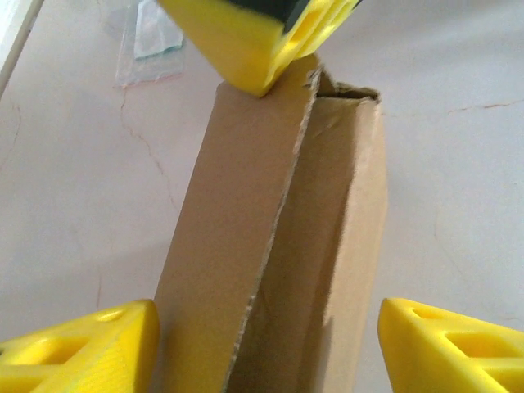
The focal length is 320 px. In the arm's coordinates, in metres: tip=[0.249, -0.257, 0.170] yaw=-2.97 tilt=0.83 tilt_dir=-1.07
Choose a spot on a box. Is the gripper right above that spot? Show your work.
Box: pixel (264, 155)
Going straight down, the gripper lands at: (274, 315)
Gap right in the image ≈ 0.006 m (measured parallel to the ground, though from here the point appears left of the landing spot)
Gap up in the image ≈ 0.045 m
Image right, in the arm's axes = (cos(yaw), sin(yaw)) = (cos(-2.97), sin(-2.97)) = (-0.985, -0.171)
Image up, in the arm's axes = (-sin(yaw), cos(yaw)) = (0.171, -0.985)
Move = gap right · image right + gap up · image up = 0.006 · (-0.985, -0.171) + 0.045 · (0.171, -0.985) = (0.002, -0.045) m
Goal = tip + move = (0.249, -0.257) + (0.002, -0.045) = (0.251, -0.302) m
Distance to move = √(0.002² + (-0.045)²) = 0.045 m
Lined up (within 0.02 m)? 0.045 ≥ 0.02, so no
